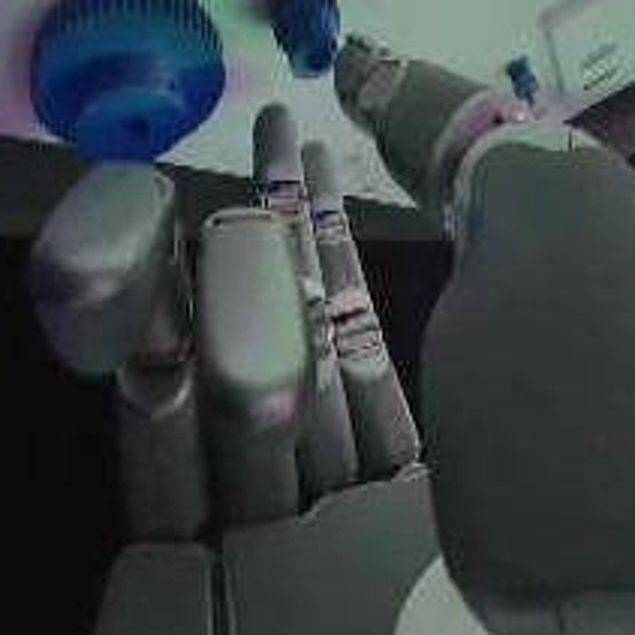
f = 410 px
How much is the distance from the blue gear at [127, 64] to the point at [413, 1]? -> 9.3 centimetres
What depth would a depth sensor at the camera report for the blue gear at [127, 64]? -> 9.5 centimetres
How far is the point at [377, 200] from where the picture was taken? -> 32.3 centimetres
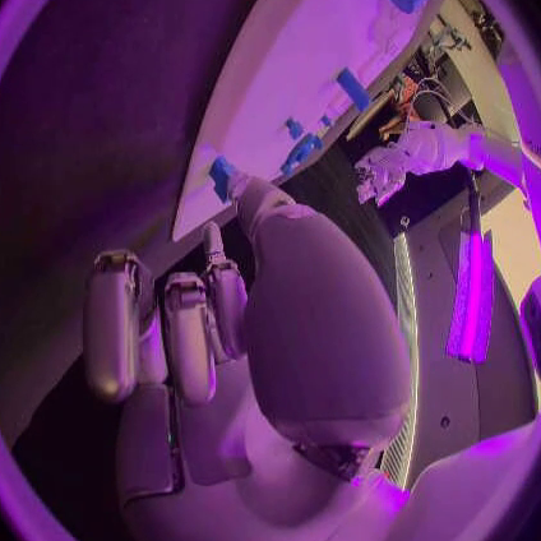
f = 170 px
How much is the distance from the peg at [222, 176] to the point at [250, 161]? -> 6.5 centimetres
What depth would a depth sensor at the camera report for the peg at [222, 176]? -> 11.9 centimetres
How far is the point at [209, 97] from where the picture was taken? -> 7.3 centimetres
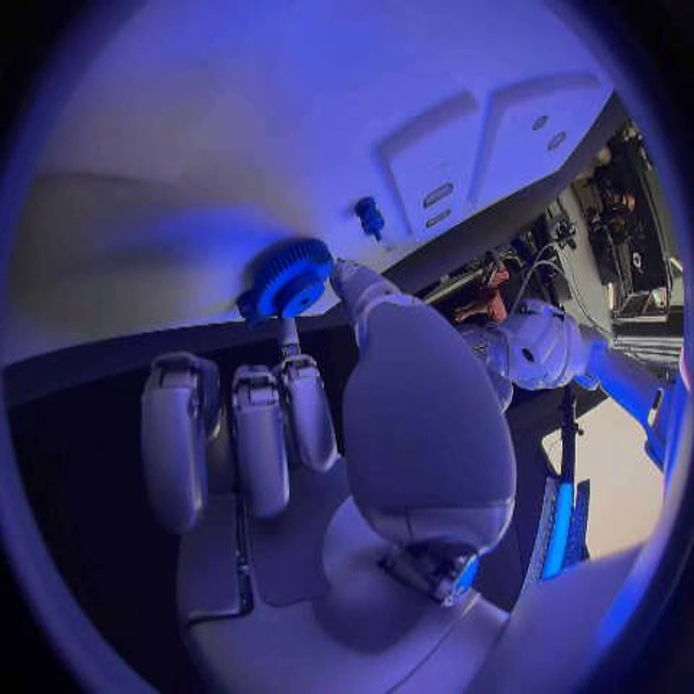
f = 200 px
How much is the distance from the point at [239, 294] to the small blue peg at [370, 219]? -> 10.2 centimetres
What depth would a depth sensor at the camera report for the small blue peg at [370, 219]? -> 10.6 centimetres
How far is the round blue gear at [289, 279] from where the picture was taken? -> 11.7 centimetres
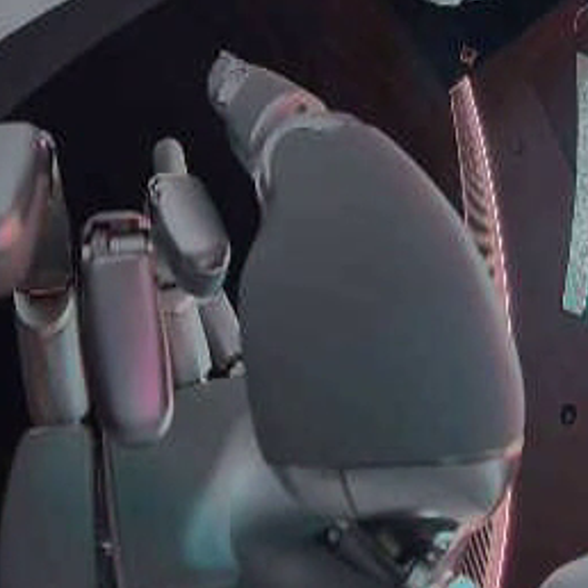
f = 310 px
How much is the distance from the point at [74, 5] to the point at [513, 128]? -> 255.0 centimetres
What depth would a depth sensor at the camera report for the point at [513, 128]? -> 180.0 centimetres
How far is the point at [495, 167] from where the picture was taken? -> 181.5 centimetres
